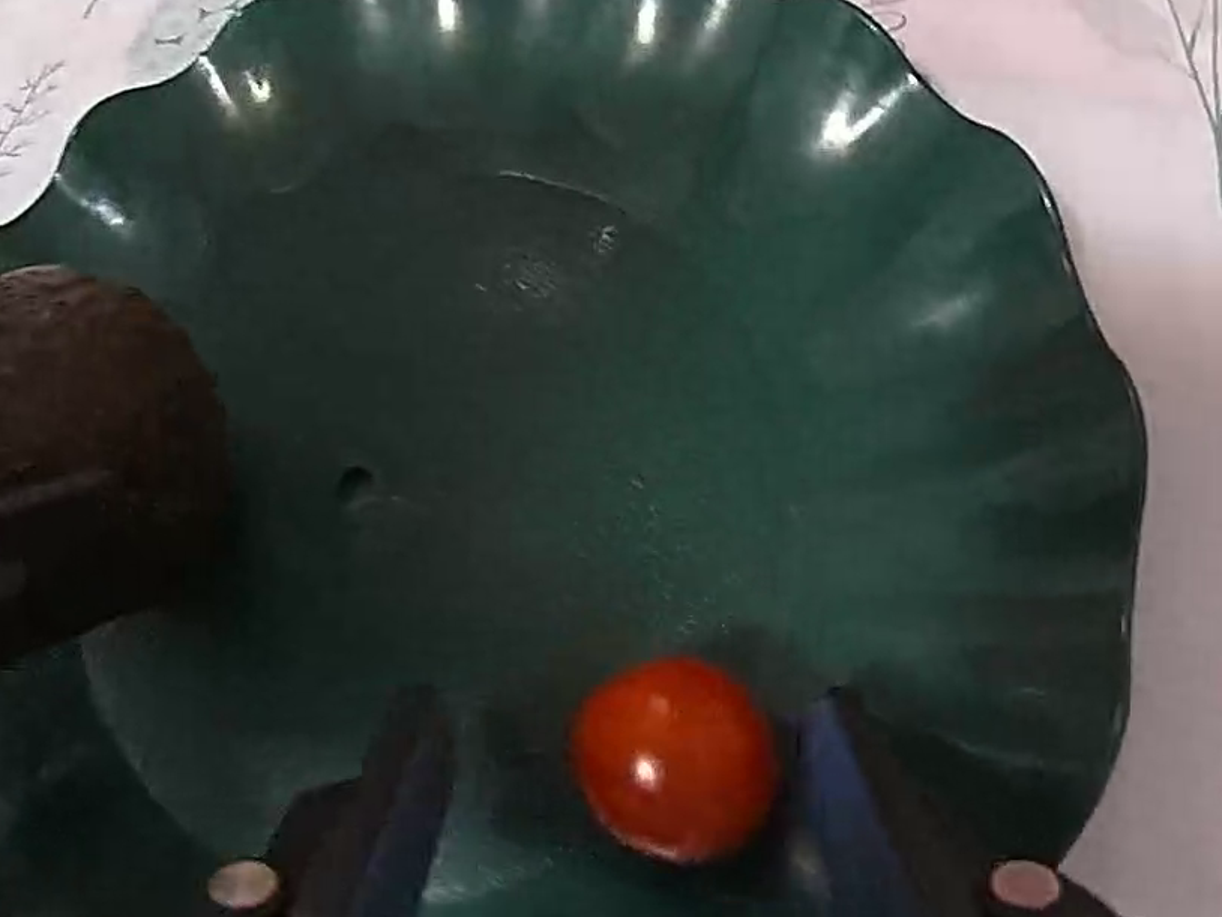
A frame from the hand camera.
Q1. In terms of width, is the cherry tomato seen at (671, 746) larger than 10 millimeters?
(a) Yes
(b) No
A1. a

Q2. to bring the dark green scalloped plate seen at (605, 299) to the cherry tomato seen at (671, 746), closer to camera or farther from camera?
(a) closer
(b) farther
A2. a

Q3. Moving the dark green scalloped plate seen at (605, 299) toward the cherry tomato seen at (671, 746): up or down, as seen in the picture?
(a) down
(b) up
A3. a

